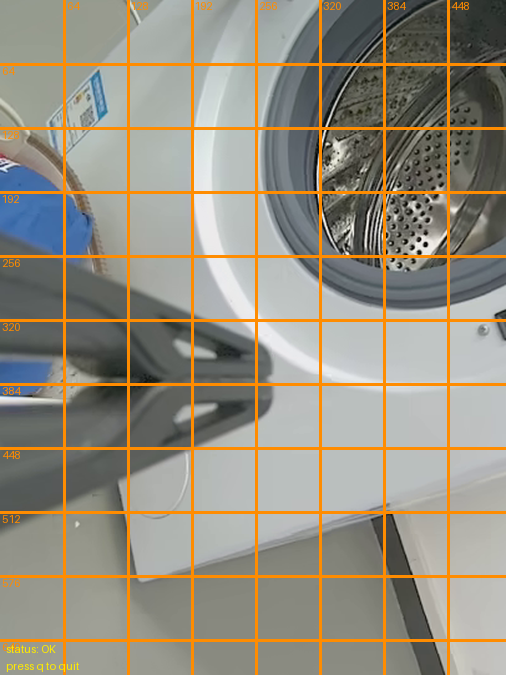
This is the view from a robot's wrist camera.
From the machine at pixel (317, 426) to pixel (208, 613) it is thirty-six centimetres.
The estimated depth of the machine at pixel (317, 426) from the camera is fifty-three centimetres.
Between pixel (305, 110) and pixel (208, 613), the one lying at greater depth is pixel (208, 613).
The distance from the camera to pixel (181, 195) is sixty-six centimetres.
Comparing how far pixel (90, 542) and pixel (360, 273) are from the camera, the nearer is pixel (360, 273).
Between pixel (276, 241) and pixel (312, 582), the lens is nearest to pixel (276, 241).
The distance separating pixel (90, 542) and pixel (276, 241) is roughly thirty-eight centimetres.
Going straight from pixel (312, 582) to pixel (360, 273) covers fifty-seven centimetres.
